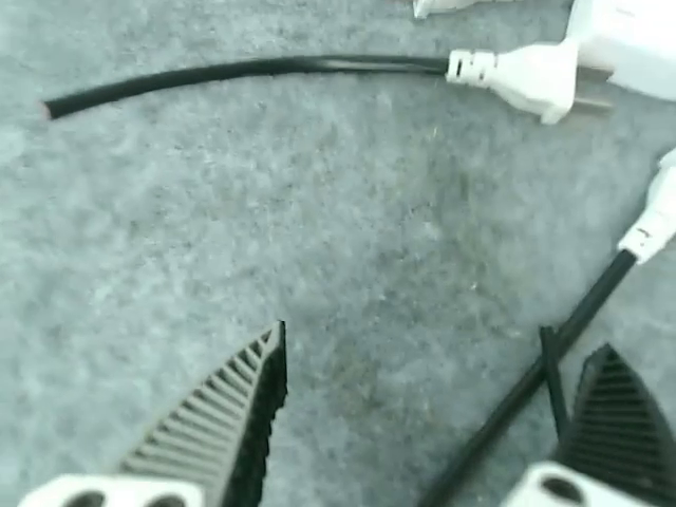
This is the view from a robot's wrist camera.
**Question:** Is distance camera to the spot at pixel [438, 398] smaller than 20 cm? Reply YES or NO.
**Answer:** YES.

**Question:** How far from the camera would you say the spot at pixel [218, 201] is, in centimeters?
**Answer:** 15.1

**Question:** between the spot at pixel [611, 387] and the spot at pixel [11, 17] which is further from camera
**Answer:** spot at pixel [11, 17]

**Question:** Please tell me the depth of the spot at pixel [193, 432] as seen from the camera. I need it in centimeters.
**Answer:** 8.5

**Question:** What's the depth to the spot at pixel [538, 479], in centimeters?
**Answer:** 6.8

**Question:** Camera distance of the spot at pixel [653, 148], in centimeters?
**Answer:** 15.8

